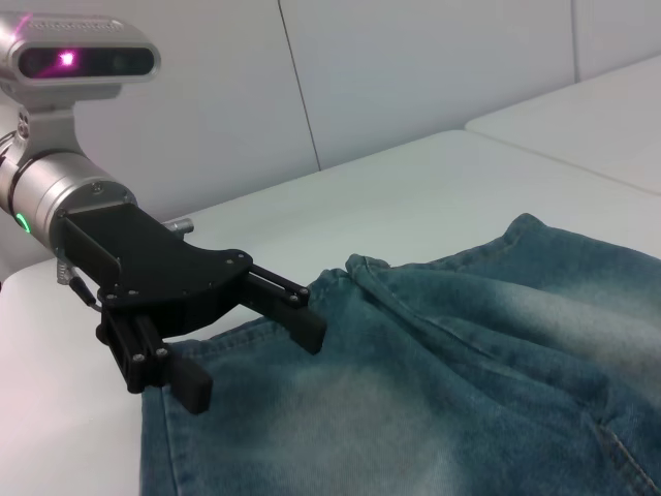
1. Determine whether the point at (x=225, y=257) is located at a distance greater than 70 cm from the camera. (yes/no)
no
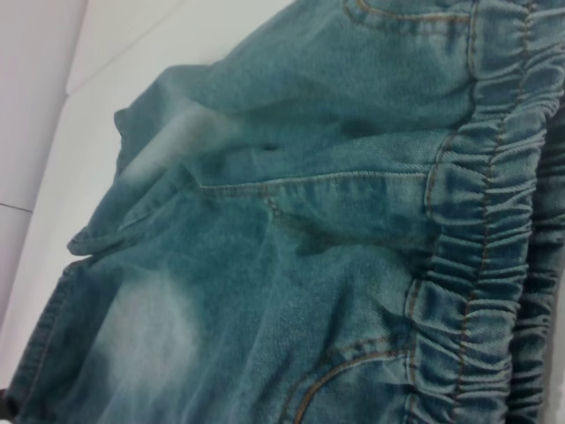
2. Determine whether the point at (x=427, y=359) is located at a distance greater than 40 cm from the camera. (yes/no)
no
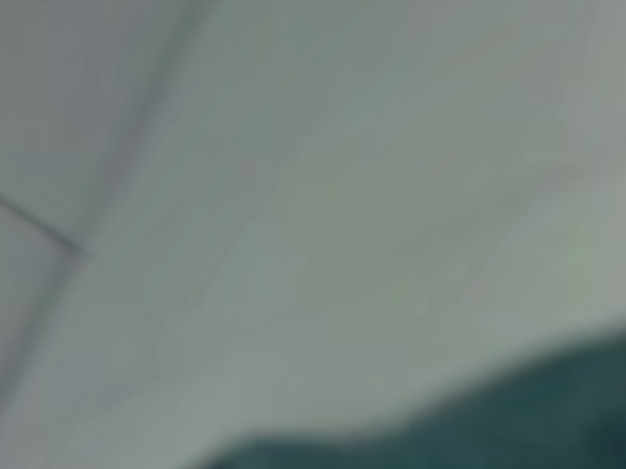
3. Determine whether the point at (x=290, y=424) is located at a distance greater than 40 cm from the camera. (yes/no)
yes
